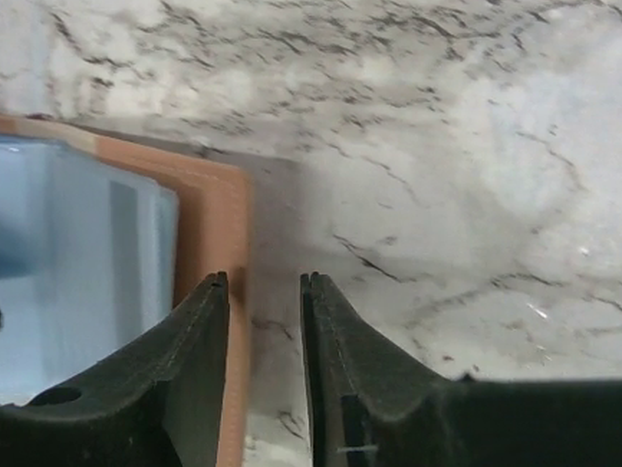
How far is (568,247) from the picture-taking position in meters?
0.16

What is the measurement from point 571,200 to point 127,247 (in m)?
0.12

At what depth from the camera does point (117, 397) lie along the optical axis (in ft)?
0.24

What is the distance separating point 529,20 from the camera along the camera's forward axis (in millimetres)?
141

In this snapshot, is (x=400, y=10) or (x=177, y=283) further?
(x=177, y=283)

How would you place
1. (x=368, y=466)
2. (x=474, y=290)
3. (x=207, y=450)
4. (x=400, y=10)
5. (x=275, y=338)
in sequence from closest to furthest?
(x=368, y=466), (x=207, y=450), (x=400, y=10), (x=474, y=290), (x=275, y=338)

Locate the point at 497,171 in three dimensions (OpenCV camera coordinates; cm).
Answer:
(5.1, -1.7, 15.5)

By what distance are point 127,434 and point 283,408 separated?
146mm

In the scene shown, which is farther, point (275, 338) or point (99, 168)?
point (275, 338)

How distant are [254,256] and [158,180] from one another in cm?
4.1

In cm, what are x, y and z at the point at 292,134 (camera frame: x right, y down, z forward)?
(-0.6, -2.9, 16.6)

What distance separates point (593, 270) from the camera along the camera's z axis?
0.16 metres

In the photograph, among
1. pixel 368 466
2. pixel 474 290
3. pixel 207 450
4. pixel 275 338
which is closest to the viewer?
pixel 368 466

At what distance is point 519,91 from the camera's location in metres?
0.15

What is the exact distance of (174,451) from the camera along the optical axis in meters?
0.08

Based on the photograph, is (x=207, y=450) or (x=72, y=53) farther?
(x=72, y=53)

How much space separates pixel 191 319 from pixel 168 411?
3.2 cm

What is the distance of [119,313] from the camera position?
6.77 inches

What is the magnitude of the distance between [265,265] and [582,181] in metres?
0.10

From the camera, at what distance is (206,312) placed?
0.12m

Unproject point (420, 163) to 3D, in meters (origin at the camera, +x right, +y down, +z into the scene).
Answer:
(0.031, -0.020, 0.159)

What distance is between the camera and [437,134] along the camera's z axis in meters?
0.16

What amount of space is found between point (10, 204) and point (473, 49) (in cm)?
15.3
